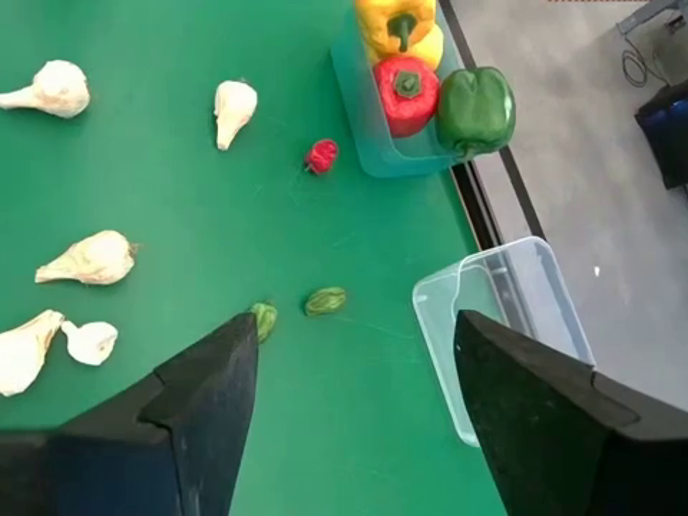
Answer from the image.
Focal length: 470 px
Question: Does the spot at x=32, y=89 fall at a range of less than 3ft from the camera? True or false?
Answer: True.

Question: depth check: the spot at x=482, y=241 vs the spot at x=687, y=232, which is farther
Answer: The spot at x=687, y=232.

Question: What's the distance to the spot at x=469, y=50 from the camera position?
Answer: 7ft.

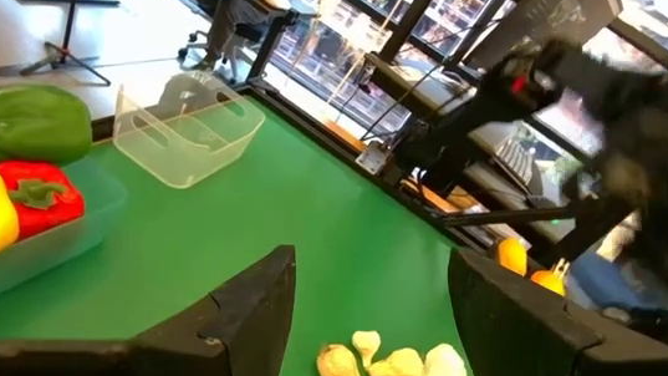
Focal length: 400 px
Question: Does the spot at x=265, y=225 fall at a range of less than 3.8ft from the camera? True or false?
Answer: True.

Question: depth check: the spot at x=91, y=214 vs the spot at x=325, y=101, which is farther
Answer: The spot at x=325, y=101.

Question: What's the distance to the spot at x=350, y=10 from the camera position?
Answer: 11ft.

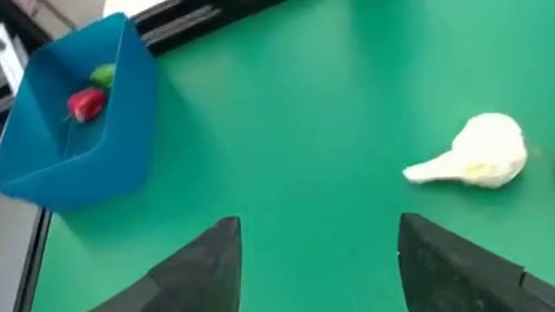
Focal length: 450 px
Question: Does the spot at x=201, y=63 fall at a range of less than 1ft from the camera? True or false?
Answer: False.

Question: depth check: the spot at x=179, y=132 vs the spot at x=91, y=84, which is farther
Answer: The spot at x=91, y=84.

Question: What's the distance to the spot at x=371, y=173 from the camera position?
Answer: 1ft.

